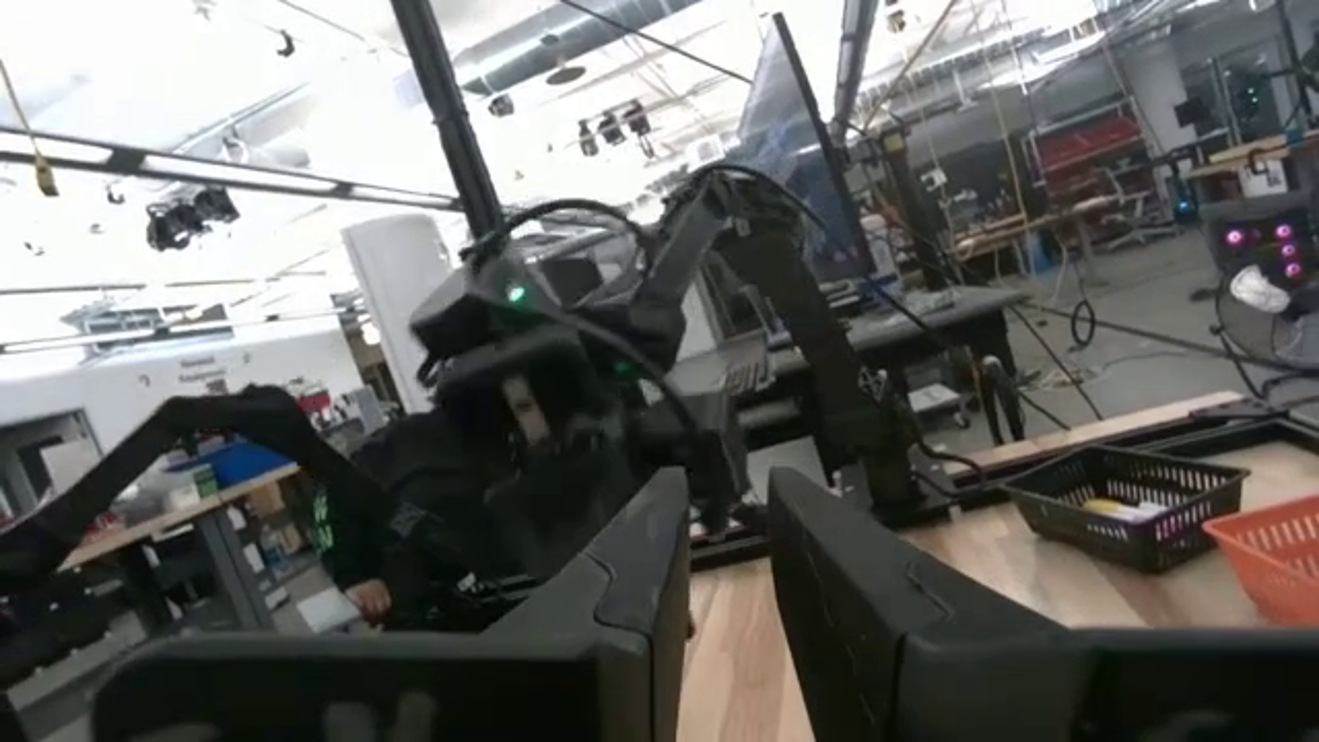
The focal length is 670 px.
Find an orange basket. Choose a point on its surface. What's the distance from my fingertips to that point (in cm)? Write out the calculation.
Where the fingertips would meet: pixel (725, 488), depth ≈ 10.9 cm
Orange basket: pixel (1266, 536), depth ≈ 44.6 cm
Forward = object depth - fingertip depth = 44.6 - 10.9 = 33.7 cm
Right of the fingertips ≈ 39.7 cm
Down from the fingertips ≈ 9.0 cm
Distance = √(forward² + right² + down²) = √(33.7² + 39.7² + 9.0²) = 52.8 cm
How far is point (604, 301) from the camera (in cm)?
42.0
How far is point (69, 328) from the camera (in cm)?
433.6
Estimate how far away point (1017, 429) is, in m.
1.545
